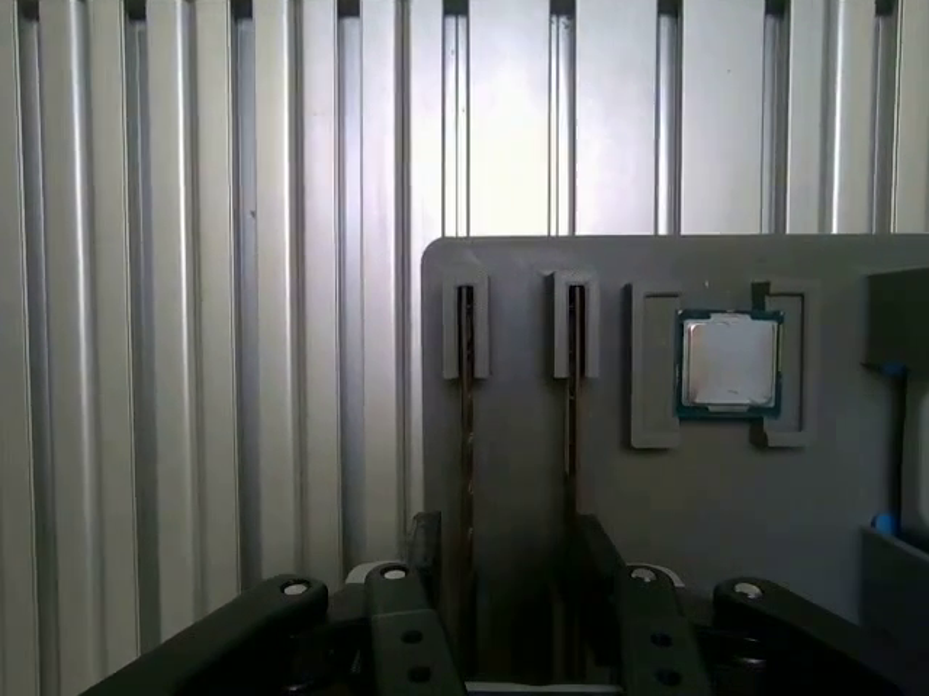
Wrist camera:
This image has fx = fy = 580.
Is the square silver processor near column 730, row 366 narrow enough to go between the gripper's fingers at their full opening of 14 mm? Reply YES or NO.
NO

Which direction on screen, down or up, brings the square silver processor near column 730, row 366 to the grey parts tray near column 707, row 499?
down

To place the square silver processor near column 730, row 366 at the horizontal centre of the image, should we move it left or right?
left

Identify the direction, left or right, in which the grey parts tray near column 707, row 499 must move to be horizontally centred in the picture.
left

